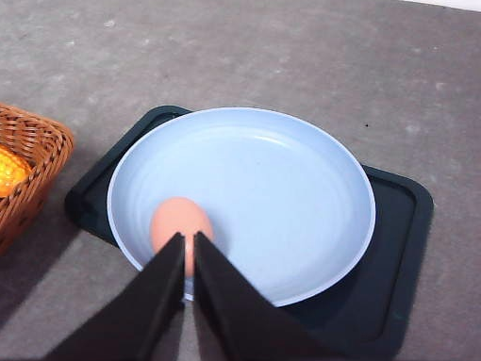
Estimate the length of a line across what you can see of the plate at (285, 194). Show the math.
Actual size ≈ 19.6 cm
Opposite edges: (117, 166), (372, 234)
Size in pixels = √((372 − 117)² + (234 − 166)²) = 264 px
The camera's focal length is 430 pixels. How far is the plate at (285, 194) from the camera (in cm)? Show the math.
Depth = focal length × actual size / size in pixels = 430 × 19.6 / 264 = 31.9 cm
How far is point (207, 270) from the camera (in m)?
0.097
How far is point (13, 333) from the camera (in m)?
0.284
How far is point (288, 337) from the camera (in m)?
0.071
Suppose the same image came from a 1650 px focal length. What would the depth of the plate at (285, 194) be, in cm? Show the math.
Depth = focal length × actual size / size in pixels = 1650 × 19.6 / 264 = 122.5 cm
